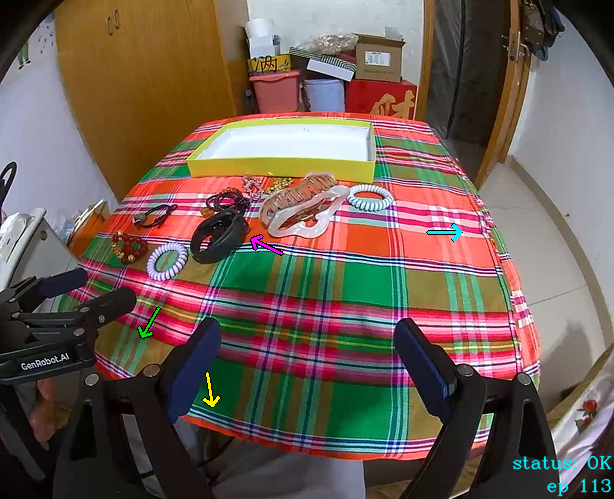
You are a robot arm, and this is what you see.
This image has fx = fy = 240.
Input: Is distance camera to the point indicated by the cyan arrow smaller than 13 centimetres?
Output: No
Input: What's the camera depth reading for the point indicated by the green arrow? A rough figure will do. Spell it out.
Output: Eighteen centimetres
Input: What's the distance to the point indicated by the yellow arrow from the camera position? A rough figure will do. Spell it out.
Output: Fourteen centimetres
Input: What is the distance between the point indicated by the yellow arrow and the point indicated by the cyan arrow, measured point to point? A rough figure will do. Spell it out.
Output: Thirty centimetres
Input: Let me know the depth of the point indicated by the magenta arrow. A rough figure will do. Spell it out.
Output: Twenty-four centimetres
